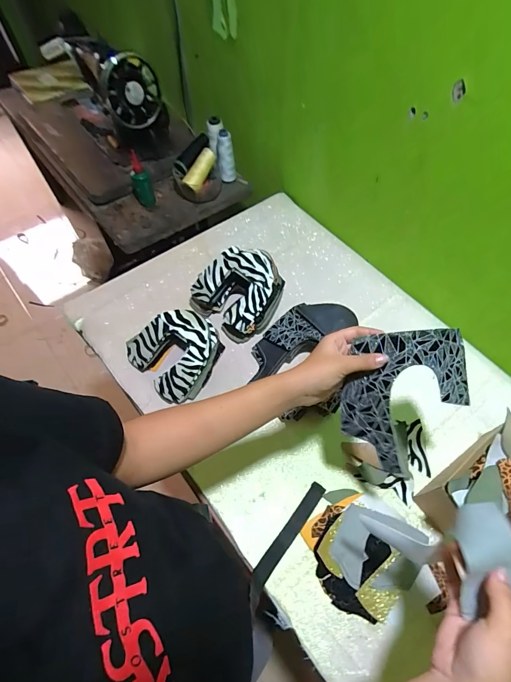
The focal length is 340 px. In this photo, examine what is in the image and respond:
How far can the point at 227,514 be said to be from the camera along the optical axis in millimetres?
507

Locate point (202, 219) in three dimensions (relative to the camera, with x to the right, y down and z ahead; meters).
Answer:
(-0.131, -0.301, 0.957)

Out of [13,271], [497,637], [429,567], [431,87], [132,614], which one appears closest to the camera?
[132,614]

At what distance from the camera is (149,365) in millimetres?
664

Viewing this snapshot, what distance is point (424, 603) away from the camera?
0.42 m

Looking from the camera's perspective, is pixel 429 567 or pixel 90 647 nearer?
pixel 90 647

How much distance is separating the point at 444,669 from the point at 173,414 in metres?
0.34

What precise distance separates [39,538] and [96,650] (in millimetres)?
63

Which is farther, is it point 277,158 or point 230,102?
point 230,102

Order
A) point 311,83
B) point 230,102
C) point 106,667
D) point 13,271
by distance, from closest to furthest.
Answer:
point 106,667, point 311,83, point 230,102, point 13,271

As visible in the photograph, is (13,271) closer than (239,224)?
No

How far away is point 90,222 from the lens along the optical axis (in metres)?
2.02

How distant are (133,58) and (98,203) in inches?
12.01

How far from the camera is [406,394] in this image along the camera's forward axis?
617mm

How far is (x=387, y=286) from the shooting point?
0.77 m

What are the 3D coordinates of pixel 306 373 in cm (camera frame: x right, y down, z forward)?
(5.9, 4.2, 37.7)

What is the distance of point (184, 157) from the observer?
908 millimetres

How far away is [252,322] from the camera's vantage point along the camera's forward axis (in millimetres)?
673

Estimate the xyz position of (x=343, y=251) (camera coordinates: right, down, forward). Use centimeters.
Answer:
(21.4, -20.0, 84.0)

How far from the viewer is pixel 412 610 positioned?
0.42 metres

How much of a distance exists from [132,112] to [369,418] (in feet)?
2.97

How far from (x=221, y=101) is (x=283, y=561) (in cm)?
118.1

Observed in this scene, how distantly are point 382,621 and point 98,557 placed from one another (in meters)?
0.45
